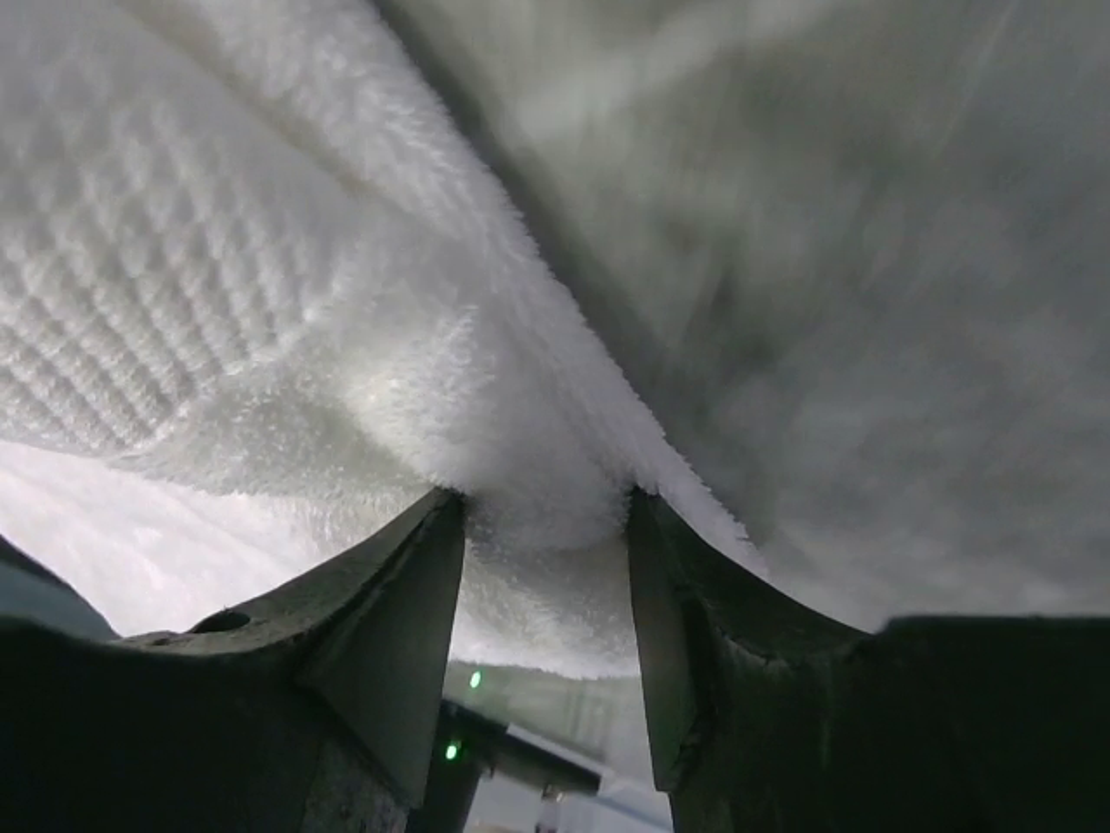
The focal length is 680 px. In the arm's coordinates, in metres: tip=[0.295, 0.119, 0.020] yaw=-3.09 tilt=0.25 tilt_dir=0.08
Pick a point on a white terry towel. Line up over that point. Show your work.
White terry towel: at (287, 316)
Spot straight below the gripper: (544, 498)
Gap right in the image ≈ -0.045 m
Gap up in the image ≈ 0.045 m
Image right, in the arm's axes = (cos(yaw), sin(yaw)) = (cos(-3.09), sin(-3.09)) = (-0.999, -0.052)
Image up, in the arm's axes = (-sin(yaw), cos(yaw)) = (0.052, -0.999)
Move = gap right × image right + gap up × image up = -0.045 × (-0.999, -0.052) + 0.045 × (0.052, -0.999) = (0.047, -0.043) m
Goal = tip + move = (0.295, 0.119) + (0.047, -0.043) = (0.342, 0.076) m
Length of the move = √(0.047² + (-0.043)²) = 0.064 m
Lined up before the move (within 0.02 m)? 0.064 ≥ 0.02, so no
